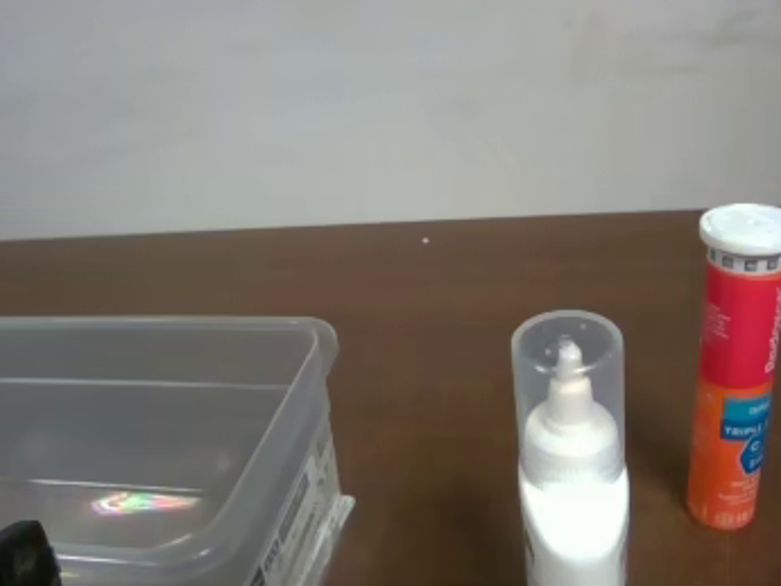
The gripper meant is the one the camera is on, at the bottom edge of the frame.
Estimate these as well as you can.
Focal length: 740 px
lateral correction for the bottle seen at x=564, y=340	Right.
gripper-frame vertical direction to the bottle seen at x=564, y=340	Down.
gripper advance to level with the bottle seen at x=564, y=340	0.11 meters.
